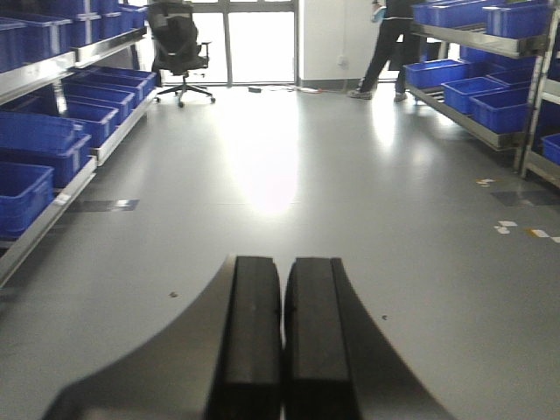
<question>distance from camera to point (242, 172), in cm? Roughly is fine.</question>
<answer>Close to 259 cm.</answer>
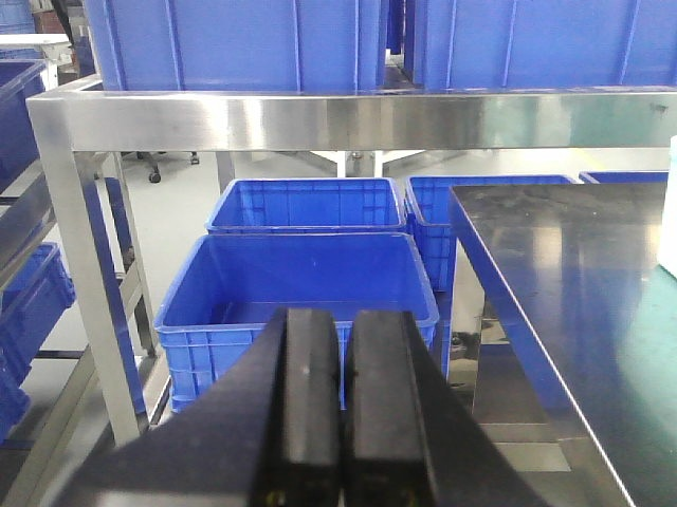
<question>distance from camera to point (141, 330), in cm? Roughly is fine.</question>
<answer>Close to 139 cm.</answer>
